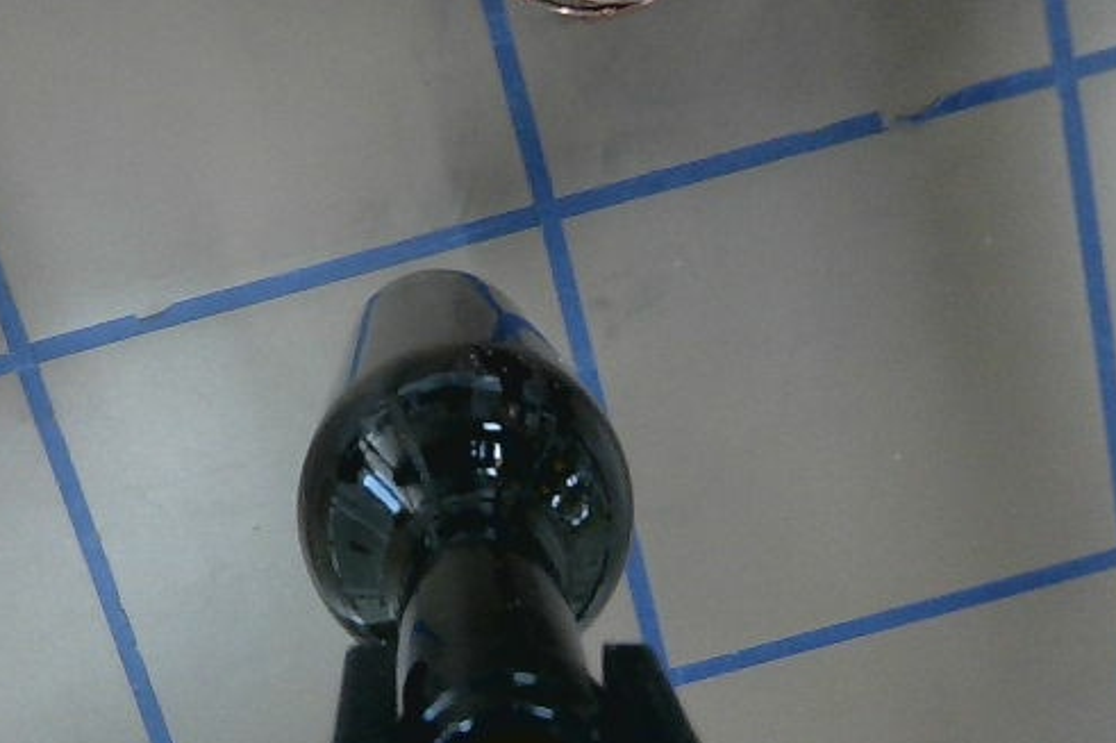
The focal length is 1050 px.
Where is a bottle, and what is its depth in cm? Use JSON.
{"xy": [464, 482], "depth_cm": 19.9}
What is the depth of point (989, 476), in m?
0.50
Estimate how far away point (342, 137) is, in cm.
45.6
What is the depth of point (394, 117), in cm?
45.5
